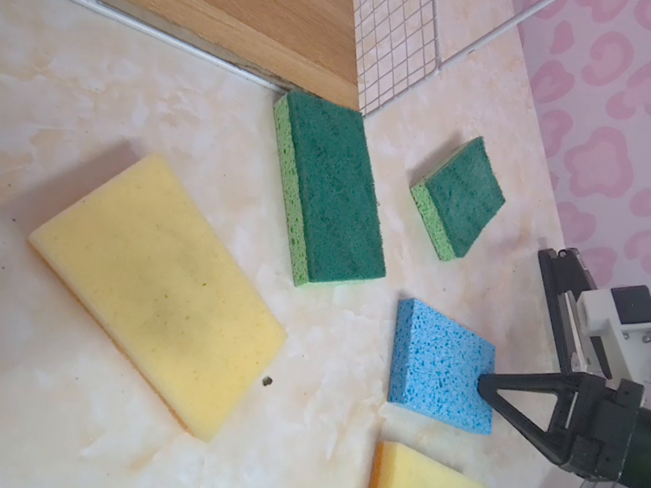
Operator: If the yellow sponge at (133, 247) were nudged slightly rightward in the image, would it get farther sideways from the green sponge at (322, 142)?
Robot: no
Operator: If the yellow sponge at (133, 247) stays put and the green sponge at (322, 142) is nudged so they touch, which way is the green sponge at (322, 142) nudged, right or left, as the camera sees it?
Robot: left
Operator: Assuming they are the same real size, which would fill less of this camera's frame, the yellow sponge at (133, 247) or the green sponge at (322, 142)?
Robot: the green sponge
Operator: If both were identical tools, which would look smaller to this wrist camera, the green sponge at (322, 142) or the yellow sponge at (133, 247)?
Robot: the green sponge
